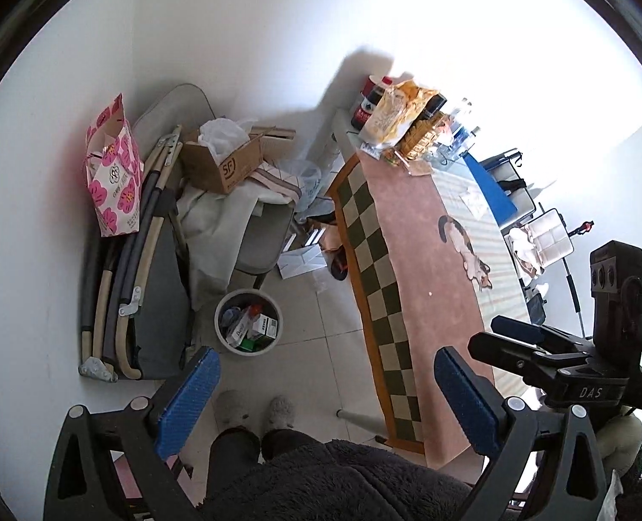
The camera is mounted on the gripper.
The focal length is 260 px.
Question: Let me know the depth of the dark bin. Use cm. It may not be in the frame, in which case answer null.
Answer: null

Question: Where in the image do you see the round grey trash bin, and how far from the camera (in cm)? It may not be in the frame, in which case answer null.
Answer: (221,324), 90.4cm

Question: Can you tell how far the cardboard box located at (226,166) is from the camera? Use cm. It may not be in the frame, in which case answer null.
Answer: 63.8cm

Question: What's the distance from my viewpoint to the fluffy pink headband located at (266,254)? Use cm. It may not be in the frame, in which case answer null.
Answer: null

Question: Is the spot at (524,225) nearer the camera than the pink flowered bag, or is it the reverse? It may not be in the frame, in which case answer null.
Answer: the pink flowered bag

